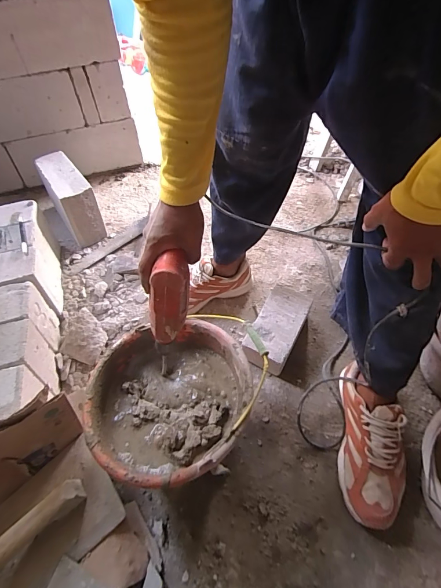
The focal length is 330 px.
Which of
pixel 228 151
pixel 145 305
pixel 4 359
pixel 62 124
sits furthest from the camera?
pixel 62 124

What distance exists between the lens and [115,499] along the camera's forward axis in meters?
0.635

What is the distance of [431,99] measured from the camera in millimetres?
349

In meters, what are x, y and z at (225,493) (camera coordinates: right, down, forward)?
(0.006, 0.362, 0.683)

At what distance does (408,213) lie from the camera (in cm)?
41.6

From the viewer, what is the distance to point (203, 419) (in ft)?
2.010

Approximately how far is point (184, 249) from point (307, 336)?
50.5 cm

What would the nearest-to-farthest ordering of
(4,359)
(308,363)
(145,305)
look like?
(4,359), (308,363), (145,305)

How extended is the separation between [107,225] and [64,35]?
599 millimetres

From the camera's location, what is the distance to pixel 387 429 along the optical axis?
63.3 centimetres

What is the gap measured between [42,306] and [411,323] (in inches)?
29.42

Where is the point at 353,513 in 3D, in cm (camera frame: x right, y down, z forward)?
(22.2, 36.2, 64.0)

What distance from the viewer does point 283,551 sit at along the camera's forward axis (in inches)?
25.14

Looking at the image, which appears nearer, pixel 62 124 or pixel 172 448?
pixel 172 448

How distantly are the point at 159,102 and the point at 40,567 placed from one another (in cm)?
73.5

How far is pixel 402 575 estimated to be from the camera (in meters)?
0.618

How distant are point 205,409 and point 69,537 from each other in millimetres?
300

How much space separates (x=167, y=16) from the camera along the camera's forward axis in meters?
0.298

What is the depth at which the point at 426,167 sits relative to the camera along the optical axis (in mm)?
377

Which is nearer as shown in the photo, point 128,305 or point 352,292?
point 352,292

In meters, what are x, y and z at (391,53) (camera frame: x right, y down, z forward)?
(0.183, -0.260, 0.333)

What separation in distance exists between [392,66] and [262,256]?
2.281ft

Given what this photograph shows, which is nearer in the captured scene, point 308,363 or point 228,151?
point 228,151
